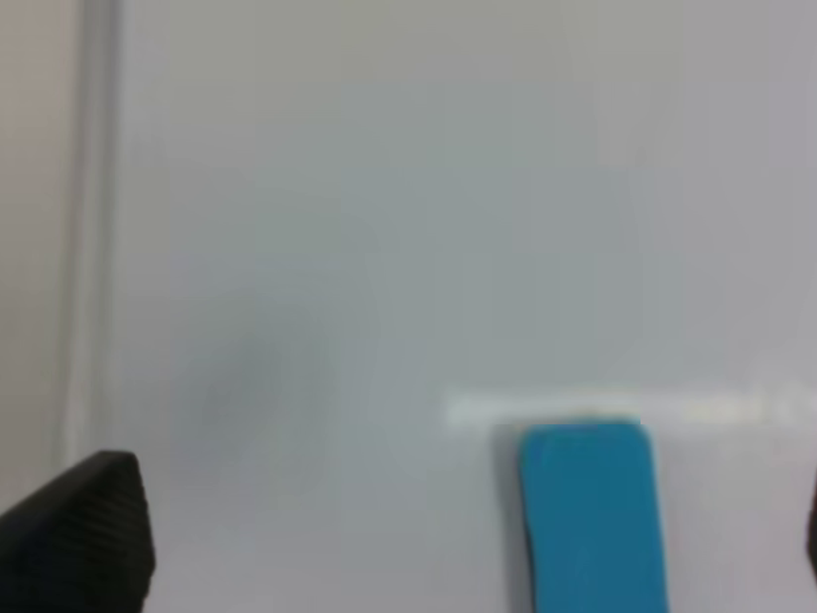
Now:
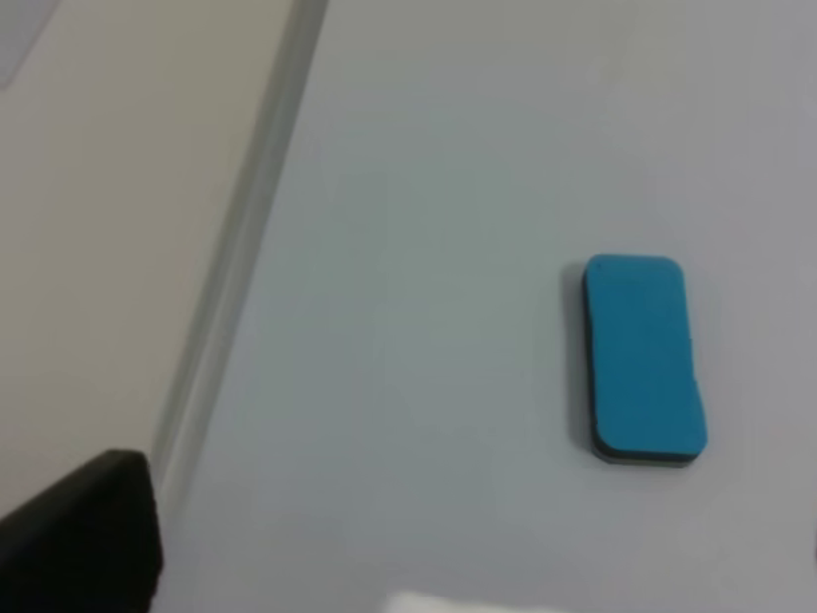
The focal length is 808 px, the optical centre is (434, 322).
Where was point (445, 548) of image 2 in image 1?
out of view
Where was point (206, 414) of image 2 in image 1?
out of view
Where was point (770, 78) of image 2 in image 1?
[777, 28]
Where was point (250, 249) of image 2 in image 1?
[44, 447]
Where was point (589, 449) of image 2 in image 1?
out of view
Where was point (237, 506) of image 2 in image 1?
out of view
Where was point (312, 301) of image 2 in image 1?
hidden
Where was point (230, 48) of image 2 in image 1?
out of view
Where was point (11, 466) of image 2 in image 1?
out of view
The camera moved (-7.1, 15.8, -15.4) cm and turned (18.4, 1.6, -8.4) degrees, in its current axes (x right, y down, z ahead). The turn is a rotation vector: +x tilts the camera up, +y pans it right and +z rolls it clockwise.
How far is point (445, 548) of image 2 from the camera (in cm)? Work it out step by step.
Match in image 1: out of view, so can't triangulate
Depth by eye ≈ 35.4 cm
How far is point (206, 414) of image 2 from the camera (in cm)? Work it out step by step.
Match in image 1: out of view, so can't triangulate
Depth by eye ≈ 38.7 cm
